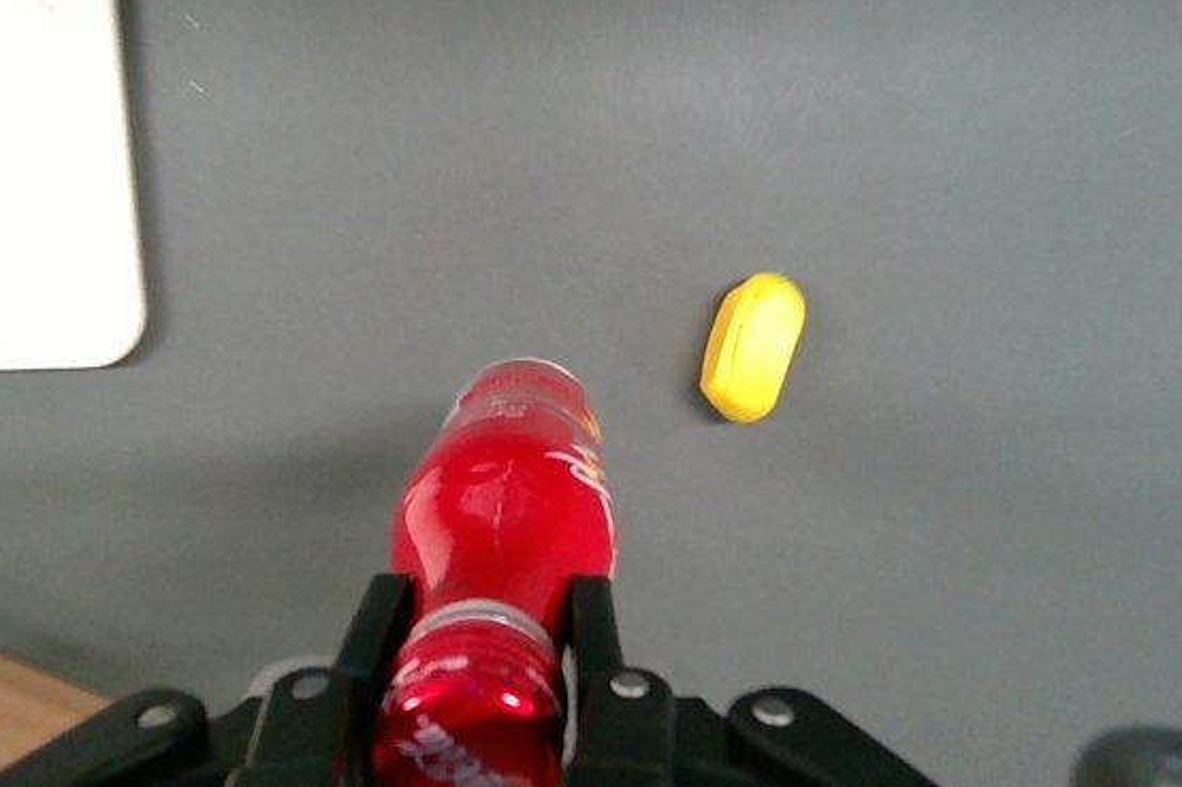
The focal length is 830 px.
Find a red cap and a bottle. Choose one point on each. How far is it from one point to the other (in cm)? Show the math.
Red cap: at (470, 721), depth ≈ 11.3 cm
Bottle: at (504, 510), depth ≈ 15.7 cm
Offset in the image plane ≈ 2.1 cm
Depth offset = 15.7 - 11.3 = 4.4 cm
Distance = √(offset in the image plane² + depth offset²) = √(2.1² + 4.4²) = 4.9 cm
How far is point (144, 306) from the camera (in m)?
0.482
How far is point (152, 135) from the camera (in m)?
0.468
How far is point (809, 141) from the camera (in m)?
0.469
